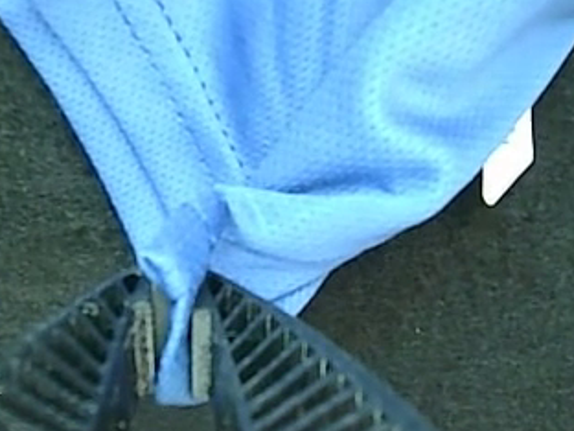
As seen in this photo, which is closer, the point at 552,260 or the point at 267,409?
the point at 267,409

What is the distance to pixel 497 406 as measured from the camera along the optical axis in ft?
0.552

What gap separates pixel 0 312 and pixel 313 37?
9.7cm

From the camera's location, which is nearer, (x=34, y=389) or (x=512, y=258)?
(x=34, y=389)

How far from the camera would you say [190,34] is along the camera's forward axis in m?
0.137

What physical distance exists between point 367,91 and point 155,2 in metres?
0.038

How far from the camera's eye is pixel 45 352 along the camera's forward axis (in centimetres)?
10.3

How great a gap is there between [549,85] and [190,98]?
6.8cm

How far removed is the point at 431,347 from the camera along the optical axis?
0.169m

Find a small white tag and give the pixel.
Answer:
[510, 157]

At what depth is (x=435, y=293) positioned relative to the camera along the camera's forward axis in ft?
0.547

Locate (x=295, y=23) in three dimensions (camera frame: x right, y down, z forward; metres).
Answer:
(0.001, -0.032, 0.135)

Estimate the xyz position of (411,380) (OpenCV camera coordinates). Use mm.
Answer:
(25, 33, 171)

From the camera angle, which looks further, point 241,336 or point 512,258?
point 512,258

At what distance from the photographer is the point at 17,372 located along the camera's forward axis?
98 mm

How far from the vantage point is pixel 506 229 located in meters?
0.162

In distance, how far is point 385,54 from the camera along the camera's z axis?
13.1 centimetres

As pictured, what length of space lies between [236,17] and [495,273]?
71 millimetres
